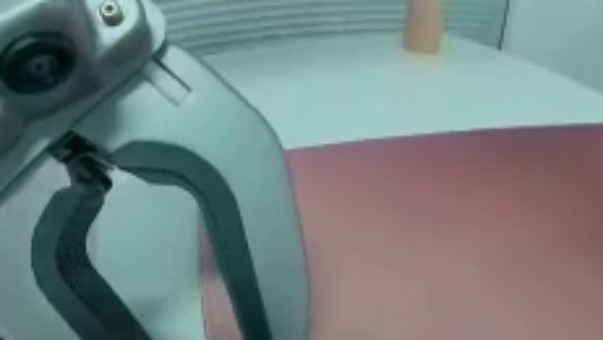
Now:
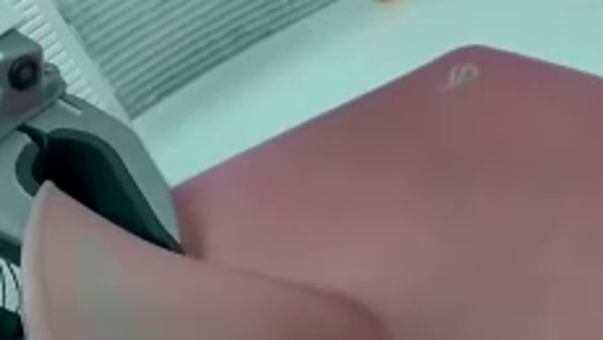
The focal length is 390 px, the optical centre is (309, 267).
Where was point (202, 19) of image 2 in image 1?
[232, 4]
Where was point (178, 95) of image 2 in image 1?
hidden
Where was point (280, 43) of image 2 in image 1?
[292, 53]
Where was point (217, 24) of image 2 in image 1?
[246, 15]
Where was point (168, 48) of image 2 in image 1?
[188, 19]
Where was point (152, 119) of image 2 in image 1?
hidden
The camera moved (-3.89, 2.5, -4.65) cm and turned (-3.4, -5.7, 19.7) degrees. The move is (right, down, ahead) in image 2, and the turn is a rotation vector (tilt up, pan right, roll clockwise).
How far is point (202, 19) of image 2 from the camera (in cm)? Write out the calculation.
Same point in image 1: (232, 4)
Lens distortion: too large to triangulate
Estimated depth ~ 75.1 cm
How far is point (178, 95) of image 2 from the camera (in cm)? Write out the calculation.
Same point in image 1: hidden, so can't triangulate
Estimated depth ~ 57.2 cm
